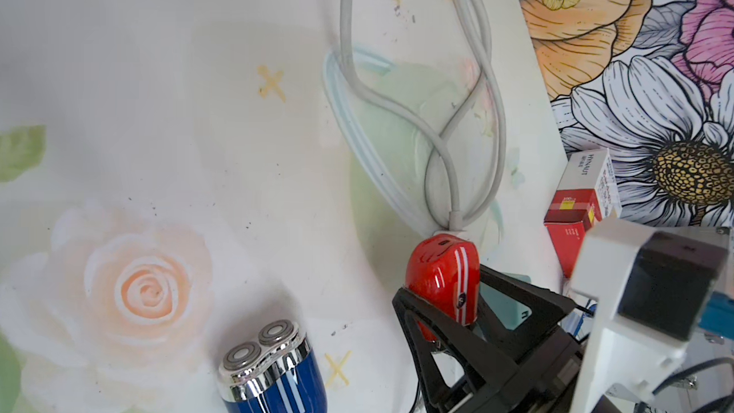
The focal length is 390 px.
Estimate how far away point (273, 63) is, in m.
0.235
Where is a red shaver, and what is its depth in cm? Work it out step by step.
Pixel: (444, 265)
Edges: (415, 249), (478, 291)
Span in pixels = sqrt((478 - 415)^2 + (291 - 249)^2) = 76 px
Real span ≈ 4.9 cm
Depth = focal length * real span / span in pixels = 390 * 4.9 / 76 = 25.1 cm
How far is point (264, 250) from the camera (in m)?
0.235
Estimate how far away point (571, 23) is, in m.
0.456
